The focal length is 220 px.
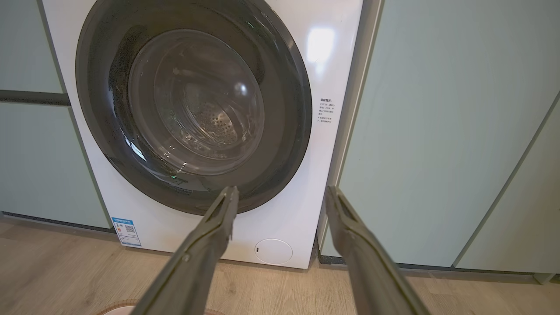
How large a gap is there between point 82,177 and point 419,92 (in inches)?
34.47

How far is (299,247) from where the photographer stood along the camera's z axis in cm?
62.6

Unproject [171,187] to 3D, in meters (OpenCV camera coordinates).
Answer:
(-0.263, 0.077, 0.533)

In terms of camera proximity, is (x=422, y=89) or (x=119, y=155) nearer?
(x=422, y=89)

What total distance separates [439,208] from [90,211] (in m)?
1.012

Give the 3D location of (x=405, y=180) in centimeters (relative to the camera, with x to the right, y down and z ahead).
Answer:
(31.8, 6.0, 53.4)

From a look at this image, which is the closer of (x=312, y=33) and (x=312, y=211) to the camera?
(x=312, y=33)

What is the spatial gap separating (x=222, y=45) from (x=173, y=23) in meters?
0.093

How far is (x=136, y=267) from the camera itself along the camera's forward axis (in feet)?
2.140

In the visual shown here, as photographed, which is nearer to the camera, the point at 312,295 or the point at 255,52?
the point at 255,52

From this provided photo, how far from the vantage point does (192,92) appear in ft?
1.546

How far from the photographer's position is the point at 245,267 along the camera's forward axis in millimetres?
682

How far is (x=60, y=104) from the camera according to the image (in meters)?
0.495

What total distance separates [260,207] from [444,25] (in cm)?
55.1

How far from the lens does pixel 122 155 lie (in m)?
0.505

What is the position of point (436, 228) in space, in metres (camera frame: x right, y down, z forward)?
(0.447, 0.201, 0.595)

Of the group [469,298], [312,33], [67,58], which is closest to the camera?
[312,33]

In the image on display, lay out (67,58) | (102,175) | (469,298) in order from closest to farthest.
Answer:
(67,58) < (102,175) < (469,298)

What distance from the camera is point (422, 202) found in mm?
560

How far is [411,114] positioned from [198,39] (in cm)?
46.3

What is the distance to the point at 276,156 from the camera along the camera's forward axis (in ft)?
1.541

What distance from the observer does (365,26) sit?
396 mm

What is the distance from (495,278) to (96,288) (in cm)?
125.2
